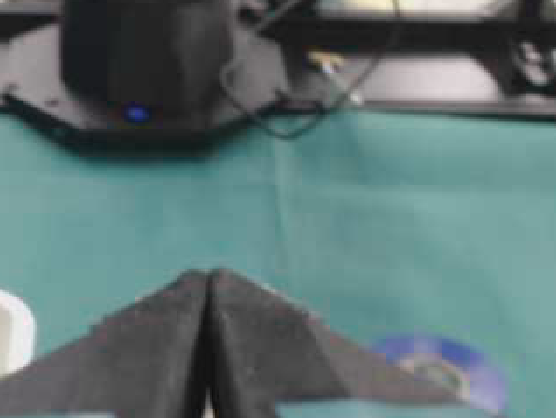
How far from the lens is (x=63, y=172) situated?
2.373 feet

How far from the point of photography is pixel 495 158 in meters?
0.781

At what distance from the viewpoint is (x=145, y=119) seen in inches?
29.35

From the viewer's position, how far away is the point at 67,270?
62.9 centimetres

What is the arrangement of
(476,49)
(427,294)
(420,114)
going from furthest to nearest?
(476,49) > (420,114) > (427,294)

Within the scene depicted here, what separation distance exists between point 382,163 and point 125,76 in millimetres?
183

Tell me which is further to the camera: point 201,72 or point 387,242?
point 201,72

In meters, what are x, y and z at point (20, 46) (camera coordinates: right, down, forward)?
(-0.191, -0.121, 0.819)

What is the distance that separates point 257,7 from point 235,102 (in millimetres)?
191

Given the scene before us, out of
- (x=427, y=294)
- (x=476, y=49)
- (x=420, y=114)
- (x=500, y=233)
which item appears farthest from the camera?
(x=476, y=49)

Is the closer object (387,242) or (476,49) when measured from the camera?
(387,242)

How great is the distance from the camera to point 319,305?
0.622 metres

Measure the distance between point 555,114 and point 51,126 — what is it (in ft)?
1.200

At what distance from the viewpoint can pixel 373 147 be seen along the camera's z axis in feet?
2.558

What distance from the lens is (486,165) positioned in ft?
2.540

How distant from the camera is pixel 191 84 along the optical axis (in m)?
0.753

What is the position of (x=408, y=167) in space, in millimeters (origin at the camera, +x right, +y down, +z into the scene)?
(87, -28, 763)

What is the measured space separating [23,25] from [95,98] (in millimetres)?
157

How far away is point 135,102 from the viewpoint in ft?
2.460

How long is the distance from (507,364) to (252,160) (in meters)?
0.643

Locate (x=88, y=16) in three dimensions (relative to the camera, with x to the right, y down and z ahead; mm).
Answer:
(-123, -126, 724)

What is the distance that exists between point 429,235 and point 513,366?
0.581 m
